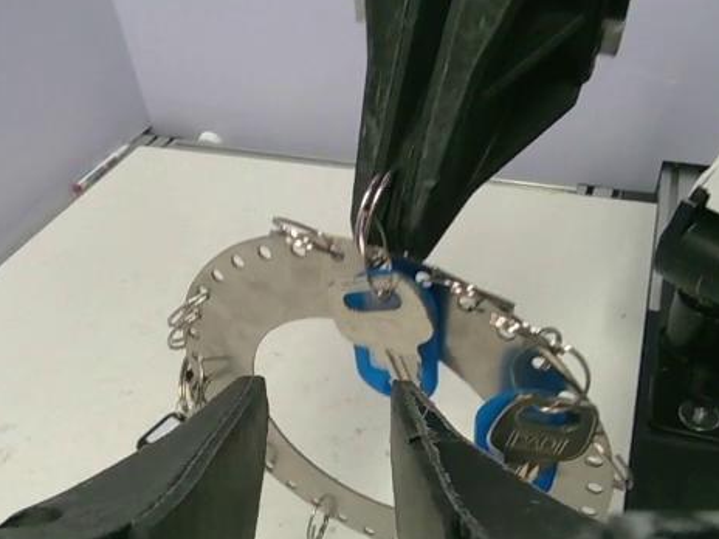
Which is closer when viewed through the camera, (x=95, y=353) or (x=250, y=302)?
(x=250, y=302)

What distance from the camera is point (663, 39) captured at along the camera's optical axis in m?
0.729

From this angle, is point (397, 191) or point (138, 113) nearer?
point (397, 191)

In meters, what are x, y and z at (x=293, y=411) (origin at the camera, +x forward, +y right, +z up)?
(0.568, -0.056, -0.122)

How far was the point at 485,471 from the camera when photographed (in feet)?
0.295

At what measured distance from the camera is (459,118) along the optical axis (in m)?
0.150

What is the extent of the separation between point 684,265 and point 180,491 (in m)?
0.492

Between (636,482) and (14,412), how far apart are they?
20.85 inches

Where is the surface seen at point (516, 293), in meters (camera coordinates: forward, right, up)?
(0.663, 0.155, -0.024)

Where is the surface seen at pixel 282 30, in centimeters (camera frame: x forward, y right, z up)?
(88.2, -9.9, 30.7)

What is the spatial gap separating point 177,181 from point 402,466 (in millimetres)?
832

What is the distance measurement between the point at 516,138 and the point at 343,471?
391mm

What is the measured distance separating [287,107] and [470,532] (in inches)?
36.33

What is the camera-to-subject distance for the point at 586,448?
0.158 meters

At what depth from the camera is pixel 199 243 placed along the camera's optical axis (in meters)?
0.776

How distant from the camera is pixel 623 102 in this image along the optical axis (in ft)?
2.567

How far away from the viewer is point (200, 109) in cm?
100.6

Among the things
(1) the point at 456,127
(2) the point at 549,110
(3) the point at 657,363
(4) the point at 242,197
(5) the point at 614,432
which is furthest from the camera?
(4) the point at 242,197

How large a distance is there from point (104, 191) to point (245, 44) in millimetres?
272

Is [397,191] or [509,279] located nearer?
[397,191]

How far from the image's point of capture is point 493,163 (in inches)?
6.90

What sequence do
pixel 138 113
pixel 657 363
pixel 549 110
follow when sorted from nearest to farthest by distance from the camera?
pixel 549 110, pixel 657 363, pixel 138 113

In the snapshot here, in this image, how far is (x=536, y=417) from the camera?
0.504 ft
